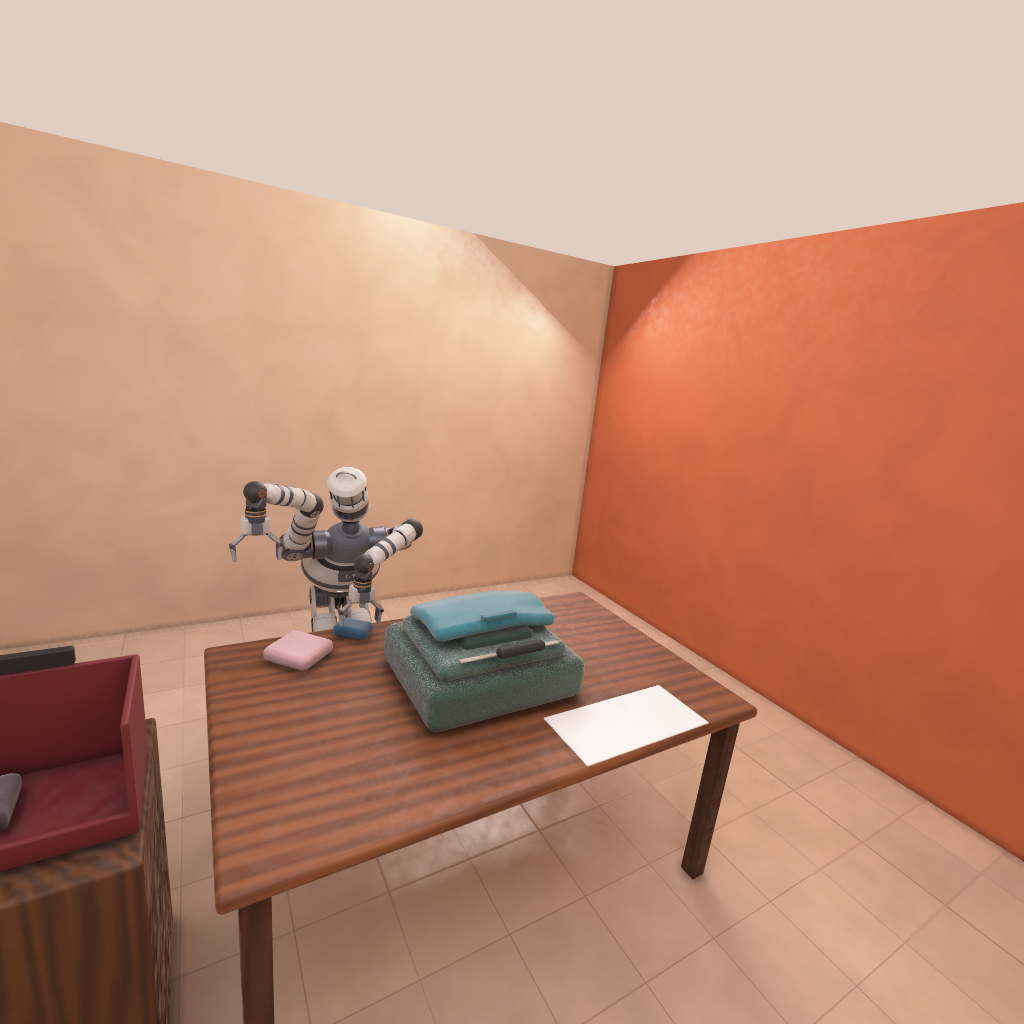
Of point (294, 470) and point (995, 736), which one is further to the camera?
point (294, 470)

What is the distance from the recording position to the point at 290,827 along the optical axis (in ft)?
3.873

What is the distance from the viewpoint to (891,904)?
1.954 meters

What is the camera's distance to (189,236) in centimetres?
281.7

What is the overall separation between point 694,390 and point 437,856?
297.0 cm

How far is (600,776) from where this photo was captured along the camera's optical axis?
7.976 feet

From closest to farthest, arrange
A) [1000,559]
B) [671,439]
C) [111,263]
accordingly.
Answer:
[1000,559], [111,263], [671,439]

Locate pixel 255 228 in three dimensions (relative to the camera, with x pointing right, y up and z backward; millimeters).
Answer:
(-1402, 1549, -2948)

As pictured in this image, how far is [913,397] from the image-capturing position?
2461mm

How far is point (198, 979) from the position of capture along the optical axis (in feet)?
4.959

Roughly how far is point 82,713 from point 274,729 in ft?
1.416

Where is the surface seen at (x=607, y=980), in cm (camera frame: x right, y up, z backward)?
(28.6, -140.2, -161.4)

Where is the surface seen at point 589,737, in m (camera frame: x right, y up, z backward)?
(0.225, -0.654, -1.565)

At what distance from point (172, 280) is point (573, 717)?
2946 millimetres

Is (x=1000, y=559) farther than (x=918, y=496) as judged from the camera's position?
No

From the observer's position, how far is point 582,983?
5.247ft

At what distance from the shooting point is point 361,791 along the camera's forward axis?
1.296 meters

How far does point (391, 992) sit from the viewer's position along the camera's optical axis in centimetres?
152.8

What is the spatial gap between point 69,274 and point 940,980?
4492 millimetres

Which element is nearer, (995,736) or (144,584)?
(995,736)

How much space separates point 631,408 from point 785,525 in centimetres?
147.6

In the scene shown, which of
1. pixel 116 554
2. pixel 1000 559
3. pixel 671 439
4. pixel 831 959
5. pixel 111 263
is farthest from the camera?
pixel 671 439

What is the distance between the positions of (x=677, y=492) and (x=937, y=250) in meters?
1.829
